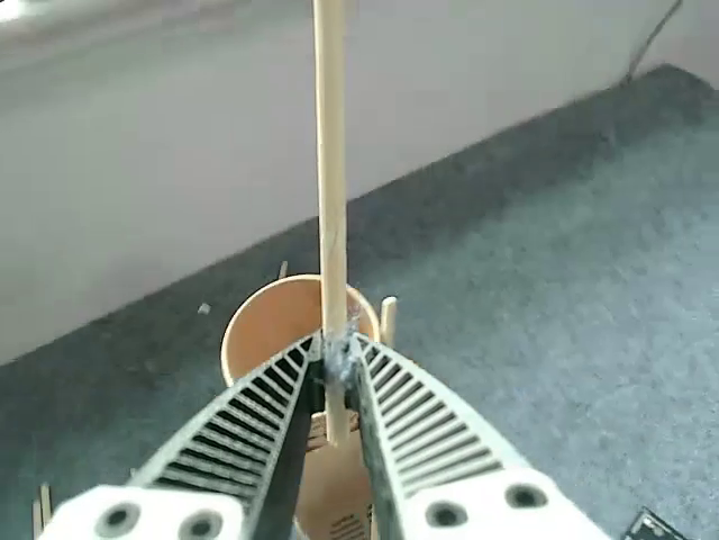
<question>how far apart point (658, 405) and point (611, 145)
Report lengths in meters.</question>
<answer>Roughly 0.313 m.</answer>
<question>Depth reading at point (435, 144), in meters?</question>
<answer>Roughly 0.540 m.</answer>
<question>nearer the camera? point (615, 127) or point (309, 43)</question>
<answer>Point (309, 43).</answer>
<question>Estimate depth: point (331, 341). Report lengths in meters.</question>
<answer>Roughly 0.127 m.</answer>
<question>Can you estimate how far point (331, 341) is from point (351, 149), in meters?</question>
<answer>Roughly 0.385 m.</answer>
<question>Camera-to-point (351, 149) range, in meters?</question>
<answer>Roughly 0.488 m.</answer>
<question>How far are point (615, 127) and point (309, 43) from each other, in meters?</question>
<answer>Roughly 0.399 m.</answer>
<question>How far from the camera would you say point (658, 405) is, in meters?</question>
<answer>Roughly 0.397 m.</answer>
